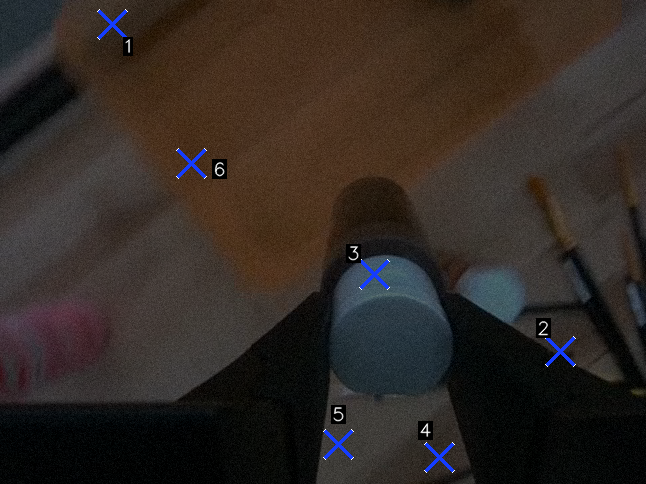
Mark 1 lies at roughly 260 mm from the camera.
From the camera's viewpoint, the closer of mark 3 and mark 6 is mark 3.
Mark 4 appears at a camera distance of 301 mm.
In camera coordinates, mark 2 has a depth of 296 mm.
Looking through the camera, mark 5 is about 302 mm away.
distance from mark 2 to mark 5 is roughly 169 mm
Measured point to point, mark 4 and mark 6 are 266 mm apart.
